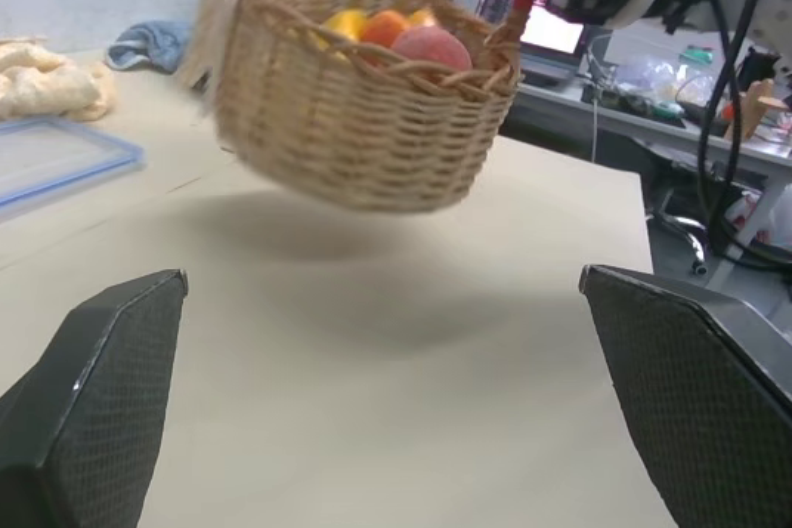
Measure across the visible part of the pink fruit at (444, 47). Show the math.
Actual size ≈ 4.6 cm
Edge pixels: (401, 35), (469, 54)
Size in the image = √((469 − 401)² + (54 − 35)²) = 71 px
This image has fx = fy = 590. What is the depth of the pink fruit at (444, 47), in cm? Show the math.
Depth = focal length × actual size ÷ size in the image = 590 × 4.6 ÷ 71 = 38.2 cm
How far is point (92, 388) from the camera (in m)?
0.064
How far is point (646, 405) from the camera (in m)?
0.082
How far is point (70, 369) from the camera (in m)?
0.065
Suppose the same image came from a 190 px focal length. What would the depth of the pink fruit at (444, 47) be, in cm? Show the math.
Depth = focal length × actual size ÷ size in the image = 190 × 4.6 ÷ 71 = 12.3 cm
